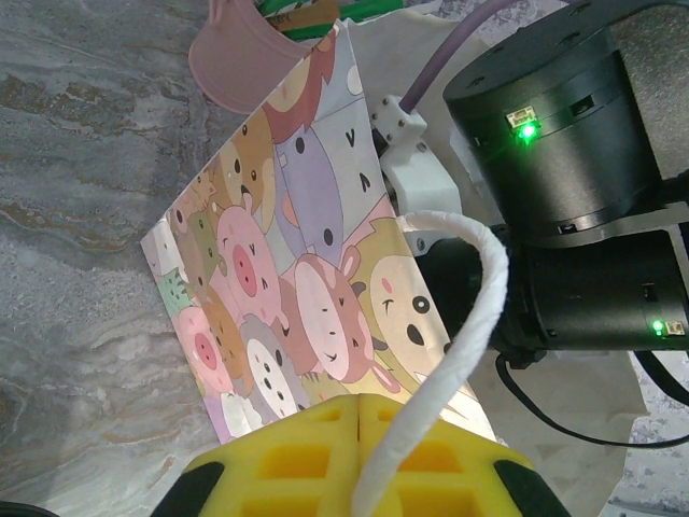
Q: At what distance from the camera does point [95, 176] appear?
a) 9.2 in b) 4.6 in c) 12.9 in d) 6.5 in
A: c
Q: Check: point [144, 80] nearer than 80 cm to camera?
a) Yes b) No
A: a
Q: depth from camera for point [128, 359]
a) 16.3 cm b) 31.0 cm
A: b
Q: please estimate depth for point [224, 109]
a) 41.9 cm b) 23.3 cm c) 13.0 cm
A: a
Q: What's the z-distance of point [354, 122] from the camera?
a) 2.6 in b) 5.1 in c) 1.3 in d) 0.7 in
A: b
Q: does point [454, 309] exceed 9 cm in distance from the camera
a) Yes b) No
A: a
